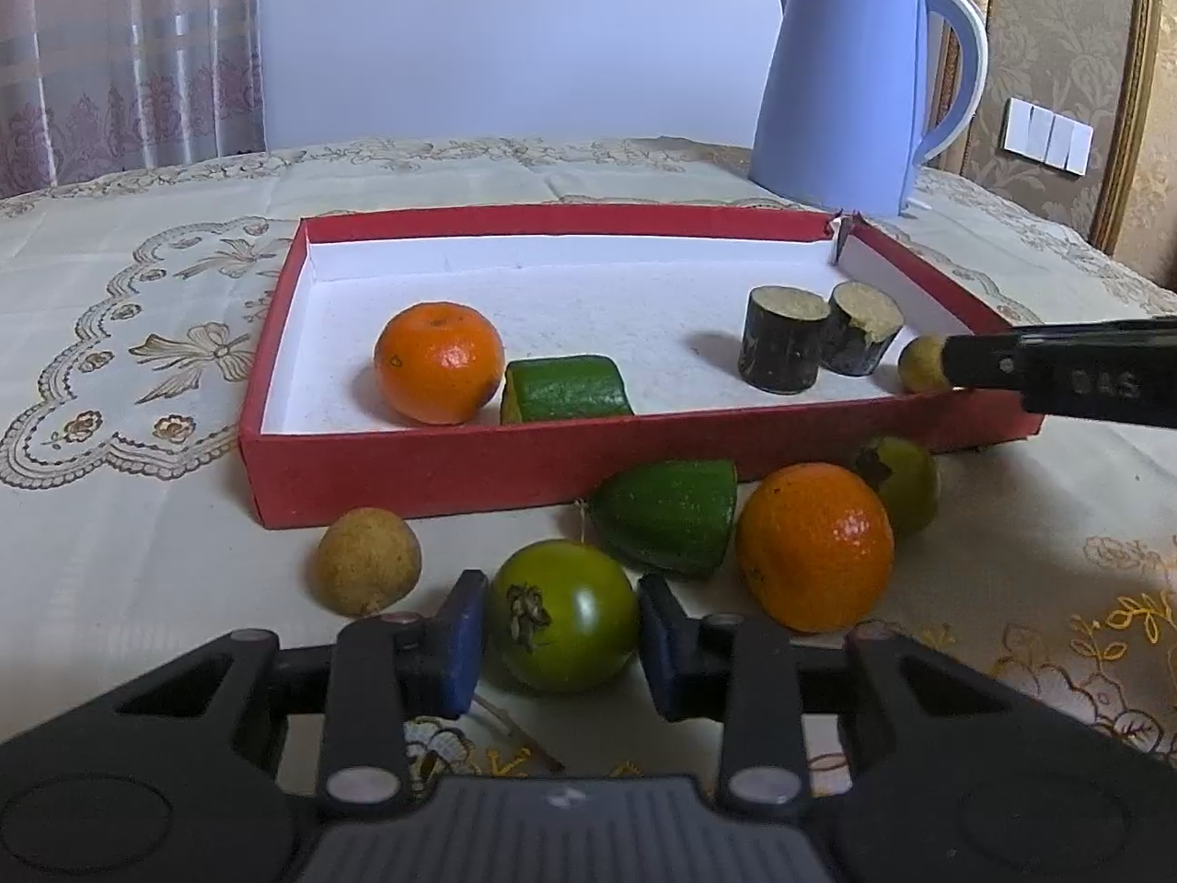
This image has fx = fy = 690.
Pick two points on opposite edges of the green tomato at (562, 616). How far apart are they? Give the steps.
Real size ≈ 3.3 cm
Opposite edges: (561, 694), (565, 539)
Size in the image = √((565 − 561)² + (694 − 539)²) = 155 px
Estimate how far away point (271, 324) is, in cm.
22.6
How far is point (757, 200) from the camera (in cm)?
51.4
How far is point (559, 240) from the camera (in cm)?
35.1
